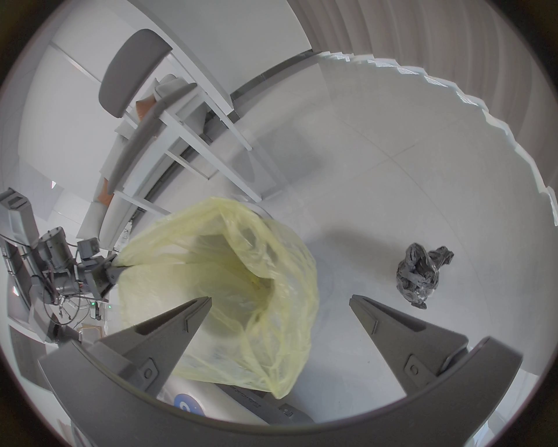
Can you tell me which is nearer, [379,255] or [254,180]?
[379,255]

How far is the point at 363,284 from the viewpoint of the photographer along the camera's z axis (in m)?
0.32

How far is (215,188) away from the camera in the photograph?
2.558 feet

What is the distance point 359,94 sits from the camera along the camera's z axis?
0.57 m

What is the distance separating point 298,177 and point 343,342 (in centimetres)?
52.1

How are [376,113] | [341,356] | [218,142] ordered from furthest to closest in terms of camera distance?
[218,142] → [376,113] → [341,356]

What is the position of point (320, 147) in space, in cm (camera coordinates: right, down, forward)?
(16.4, -29.8, 54.1)

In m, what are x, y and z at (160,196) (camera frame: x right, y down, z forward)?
(-1.222, -0.280, 1.294)

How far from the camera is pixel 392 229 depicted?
13.00 inches

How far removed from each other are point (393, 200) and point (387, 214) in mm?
48

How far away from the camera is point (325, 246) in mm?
399

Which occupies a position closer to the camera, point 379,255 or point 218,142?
point 379,255

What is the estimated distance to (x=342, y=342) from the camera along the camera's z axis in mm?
284

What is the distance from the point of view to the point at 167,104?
0.23 metres

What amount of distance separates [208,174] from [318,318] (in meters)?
0.97

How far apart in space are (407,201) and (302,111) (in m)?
0.70

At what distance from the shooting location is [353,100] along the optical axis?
0.57 m

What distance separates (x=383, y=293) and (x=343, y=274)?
0.355 ft

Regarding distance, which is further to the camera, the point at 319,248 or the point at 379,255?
the point at 319,248

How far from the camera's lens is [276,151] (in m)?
0.65

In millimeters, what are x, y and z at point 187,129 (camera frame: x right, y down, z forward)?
(-223, -231, 297)

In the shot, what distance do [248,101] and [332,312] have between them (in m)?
1.69

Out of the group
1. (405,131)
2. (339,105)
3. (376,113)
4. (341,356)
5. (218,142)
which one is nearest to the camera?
(341,356)
